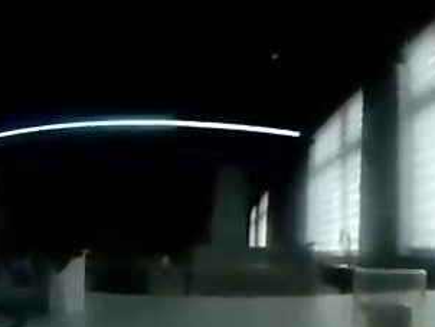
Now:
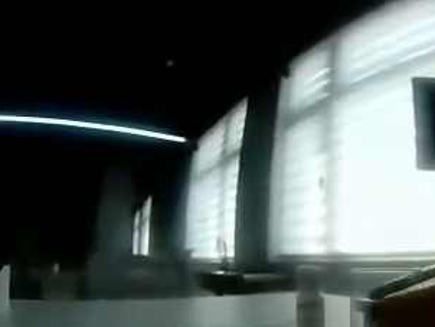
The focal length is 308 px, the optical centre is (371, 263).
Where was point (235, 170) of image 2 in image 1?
[357, 162]
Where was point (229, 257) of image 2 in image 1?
[353, 250]
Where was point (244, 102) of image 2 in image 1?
[359, 92]
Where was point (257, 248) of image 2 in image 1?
[385, 241]
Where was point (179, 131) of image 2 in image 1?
[292, 125]
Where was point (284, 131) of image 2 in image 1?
[407, 119]
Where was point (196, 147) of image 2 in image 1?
[313, 140]
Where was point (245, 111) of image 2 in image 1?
[362, 101]
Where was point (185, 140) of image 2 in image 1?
[299, 134]
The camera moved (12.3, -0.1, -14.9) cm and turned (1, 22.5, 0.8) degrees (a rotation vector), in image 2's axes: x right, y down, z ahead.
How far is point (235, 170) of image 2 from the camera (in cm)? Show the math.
Match in image 1: (357, 162)
Lens distortion: too large to triangulate
Depth by eye ≈ 283.6 cm
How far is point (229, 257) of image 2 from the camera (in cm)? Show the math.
Match in image 1: (353, 250)
Lens distortion: too large to triangulate
Depth by eye ≈ 283.5 cm
